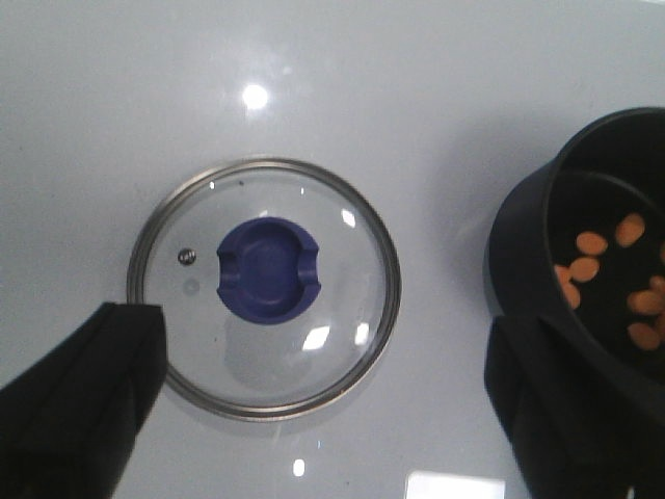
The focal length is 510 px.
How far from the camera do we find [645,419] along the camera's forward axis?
0.072m

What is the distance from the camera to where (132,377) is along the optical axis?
8.9cm

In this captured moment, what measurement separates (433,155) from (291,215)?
0.115m

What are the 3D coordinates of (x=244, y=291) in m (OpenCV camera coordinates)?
(-0.049, 0.036, 0.281)

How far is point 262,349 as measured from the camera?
32.6 centimetres

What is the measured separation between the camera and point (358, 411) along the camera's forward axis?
325mm

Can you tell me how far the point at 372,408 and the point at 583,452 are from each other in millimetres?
266

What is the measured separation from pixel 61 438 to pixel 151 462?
26.4cm

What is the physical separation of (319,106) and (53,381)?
311mm

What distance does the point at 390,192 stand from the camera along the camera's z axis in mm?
363

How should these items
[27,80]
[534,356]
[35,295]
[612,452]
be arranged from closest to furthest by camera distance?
[612,452] → [534,356] → [35,295] → [27,80]

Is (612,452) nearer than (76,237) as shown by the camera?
Yes

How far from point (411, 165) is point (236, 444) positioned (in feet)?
0.717

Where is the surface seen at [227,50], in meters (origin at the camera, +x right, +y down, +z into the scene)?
(-0.077, -0.128, 0.373)

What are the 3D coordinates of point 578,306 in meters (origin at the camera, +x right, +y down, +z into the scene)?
(0.169, 0.055, 0.355)

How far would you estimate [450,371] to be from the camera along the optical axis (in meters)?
0.339

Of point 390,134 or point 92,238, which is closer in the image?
point 92,238

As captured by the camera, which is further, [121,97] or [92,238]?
[121,97]

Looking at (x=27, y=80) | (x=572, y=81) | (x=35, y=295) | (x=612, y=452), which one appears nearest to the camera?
(x=612, y=452)

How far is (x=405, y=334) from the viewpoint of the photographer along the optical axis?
0.341 metres

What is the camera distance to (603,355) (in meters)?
0.087

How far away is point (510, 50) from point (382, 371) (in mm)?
267

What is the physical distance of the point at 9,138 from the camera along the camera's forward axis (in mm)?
336
